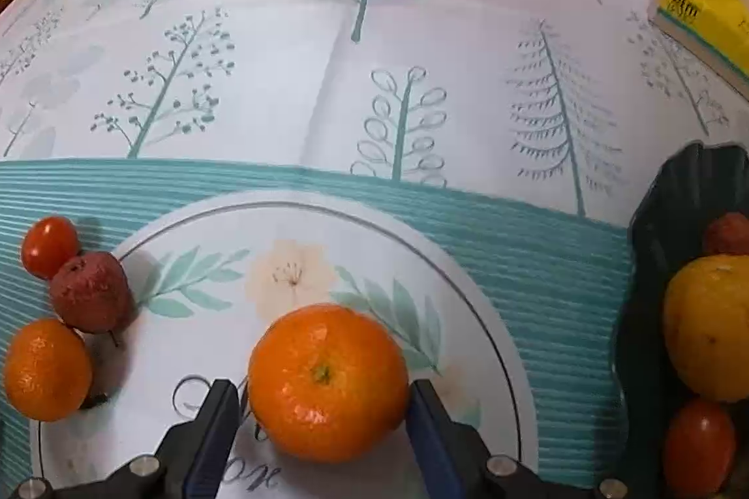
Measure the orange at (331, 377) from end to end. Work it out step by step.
Physical size ≈ 4.2 cm
Endpoints: (265, 431), (387, 332)
Size in pixels = sqrt((387 - 265)^2 + (431 - 332)^2) = 157 px
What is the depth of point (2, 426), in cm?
13.7
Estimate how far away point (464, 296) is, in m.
0.13
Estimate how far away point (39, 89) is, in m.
0.22
